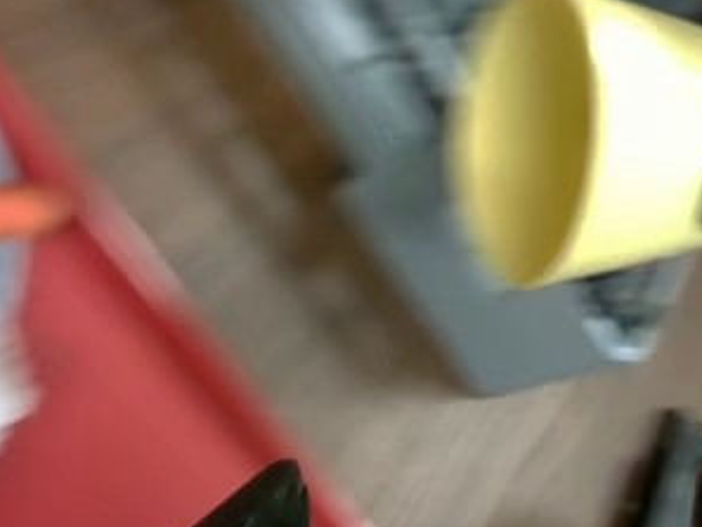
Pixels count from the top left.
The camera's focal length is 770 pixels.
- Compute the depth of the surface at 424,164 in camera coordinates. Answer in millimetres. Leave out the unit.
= 401
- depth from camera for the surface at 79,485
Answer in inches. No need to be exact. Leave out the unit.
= 13
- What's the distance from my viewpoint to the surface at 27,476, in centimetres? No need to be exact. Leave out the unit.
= 32
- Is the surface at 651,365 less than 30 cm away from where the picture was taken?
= No.
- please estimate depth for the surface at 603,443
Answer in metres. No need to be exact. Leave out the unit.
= 0.55
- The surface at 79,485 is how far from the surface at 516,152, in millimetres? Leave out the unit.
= 221
